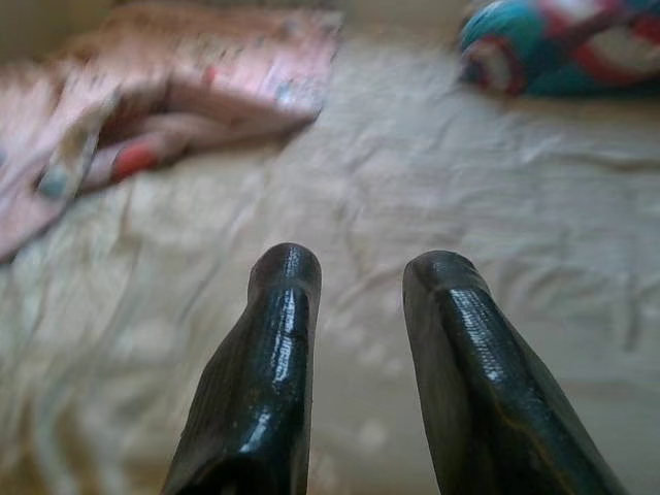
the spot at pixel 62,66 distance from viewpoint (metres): 0.83
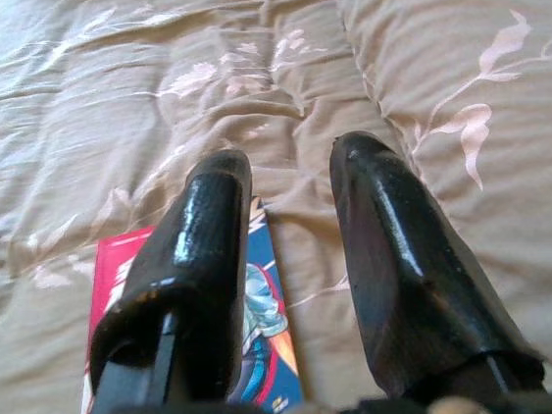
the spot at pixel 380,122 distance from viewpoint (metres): 0.37
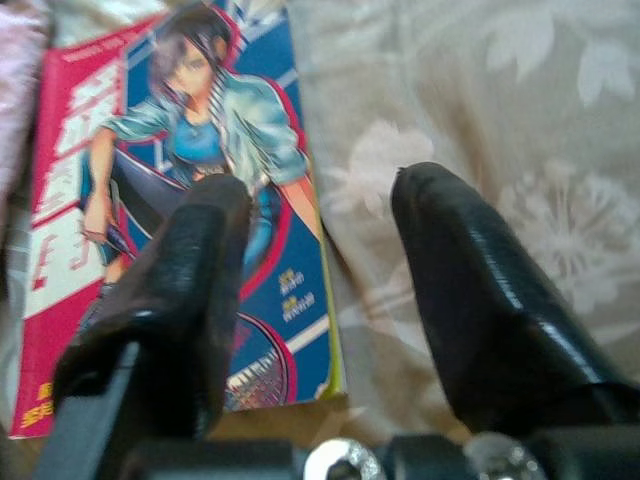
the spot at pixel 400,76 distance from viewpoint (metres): 0.20
